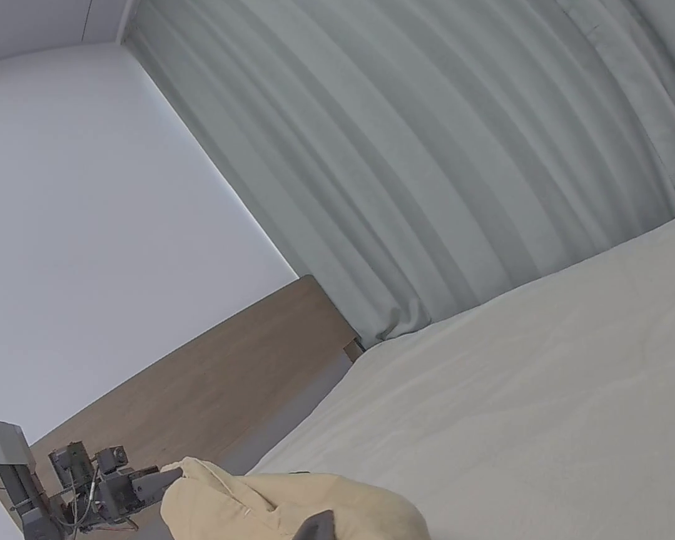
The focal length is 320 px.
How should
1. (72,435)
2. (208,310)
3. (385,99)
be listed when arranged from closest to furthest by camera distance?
(72,435), (385,99), (208,310)

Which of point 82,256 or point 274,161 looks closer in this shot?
point 82,256

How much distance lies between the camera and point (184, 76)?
1.559 metres

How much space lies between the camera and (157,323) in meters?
1.142

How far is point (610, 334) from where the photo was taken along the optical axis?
47.3 cm

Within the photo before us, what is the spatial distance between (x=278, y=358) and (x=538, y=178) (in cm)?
114.4

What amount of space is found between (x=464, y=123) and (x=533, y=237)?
1.415ft

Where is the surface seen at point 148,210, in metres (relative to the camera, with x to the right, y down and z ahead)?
(-0.831, -0.294, 1.347)

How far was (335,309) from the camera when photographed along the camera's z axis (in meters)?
1.578

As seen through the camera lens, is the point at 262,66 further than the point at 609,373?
Yes

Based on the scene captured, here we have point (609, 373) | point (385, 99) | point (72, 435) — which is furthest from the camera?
point (385, 99)

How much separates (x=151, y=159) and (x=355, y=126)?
99.4 centimetres

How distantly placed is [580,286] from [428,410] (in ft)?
1.742

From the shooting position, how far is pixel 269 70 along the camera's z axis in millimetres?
1327

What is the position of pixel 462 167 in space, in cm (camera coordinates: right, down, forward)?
(41.5, -35.6, 106.6)

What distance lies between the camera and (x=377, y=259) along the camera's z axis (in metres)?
1.391

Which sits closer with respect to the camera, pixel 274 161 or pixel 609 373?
pixel 609 373

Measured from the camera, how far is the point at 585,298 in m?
0.667

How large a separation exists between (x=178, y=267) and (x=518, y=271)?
4.352ft

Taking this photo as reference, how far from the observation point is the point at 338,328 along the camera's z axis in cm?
152.3

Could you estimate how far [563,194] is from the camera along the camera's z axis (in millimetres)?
893

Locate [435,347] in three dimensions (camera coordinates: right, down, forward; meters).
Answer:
(0.320, 0.245, 1.012)

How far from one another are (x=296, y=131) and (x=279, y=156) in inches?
5.31
